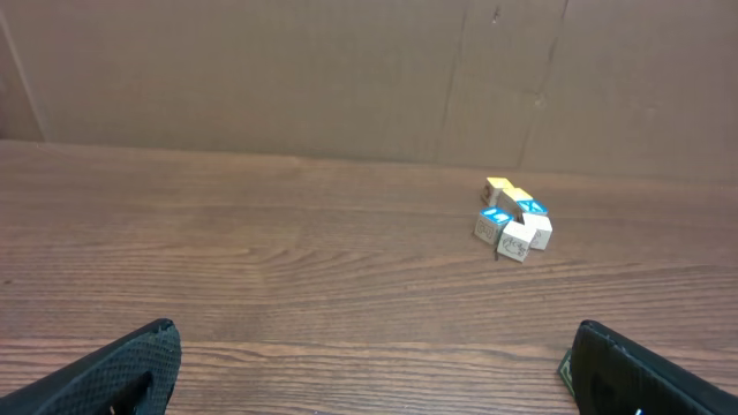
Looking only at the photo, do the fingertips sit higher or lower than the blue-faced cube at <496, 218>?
Lower
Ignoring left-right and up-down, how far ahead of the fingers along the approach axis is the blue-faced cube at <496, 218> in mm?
310 mm
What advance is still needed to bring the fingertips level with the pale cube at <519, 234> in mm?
280 mm
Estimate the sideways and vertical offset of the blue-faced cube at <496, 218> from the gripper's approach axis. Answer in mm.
Right by 143 mm, down by 127 mm
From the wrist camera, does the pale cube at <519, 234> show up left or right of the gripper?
Right
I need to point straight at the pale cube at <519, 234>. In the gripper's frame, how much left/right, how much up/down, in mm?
Right by 160 mm, down by 131 mm
